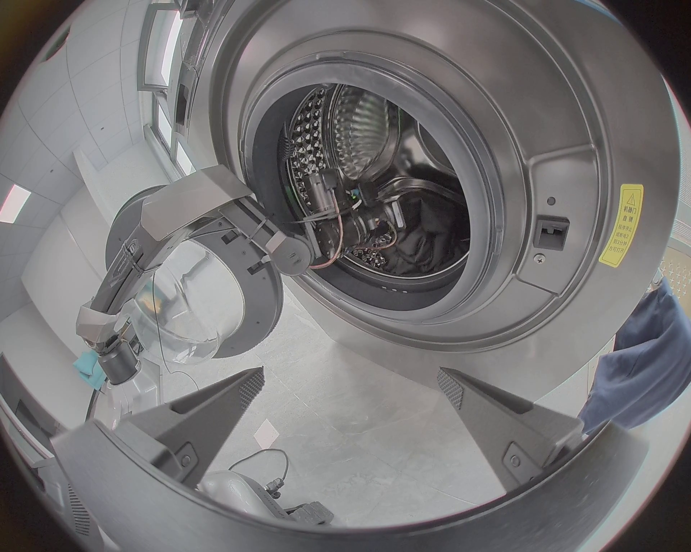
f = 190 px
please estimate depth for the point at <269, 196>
It's roughly 27.0 cm from the lens.
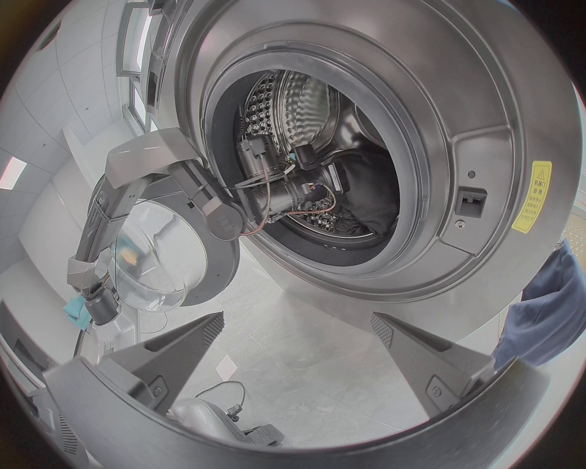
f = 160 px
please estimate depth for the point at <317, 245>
It's roughly 33.4 cm from the lens.
